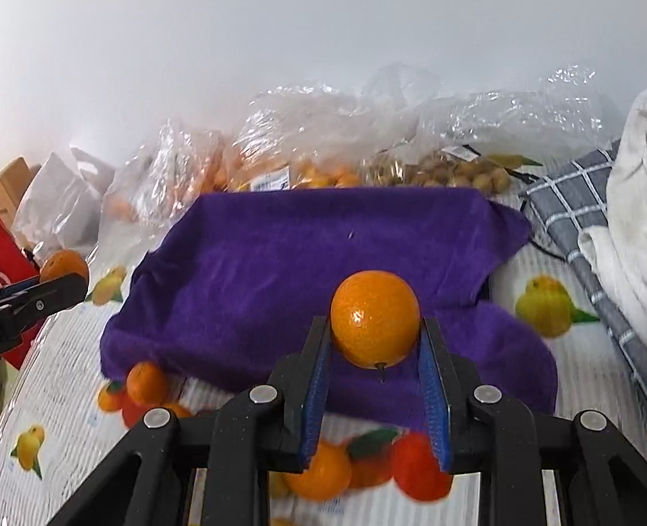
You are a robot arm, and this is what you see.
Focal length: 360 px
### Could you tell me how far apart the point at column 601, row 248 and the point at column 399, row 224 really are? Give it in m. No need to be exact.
0.19 meters

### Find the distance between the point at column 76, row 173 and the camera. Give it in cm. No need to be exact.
53 centimeters

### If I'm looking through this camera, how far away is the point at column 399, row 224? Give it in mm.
344 millimeters

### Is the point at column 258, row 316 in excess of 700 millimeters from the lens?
nope

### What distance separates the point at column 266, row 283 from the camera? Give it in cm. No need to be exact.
34 centimeters

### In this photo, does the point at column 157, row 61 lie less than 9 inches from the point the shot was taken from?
nope

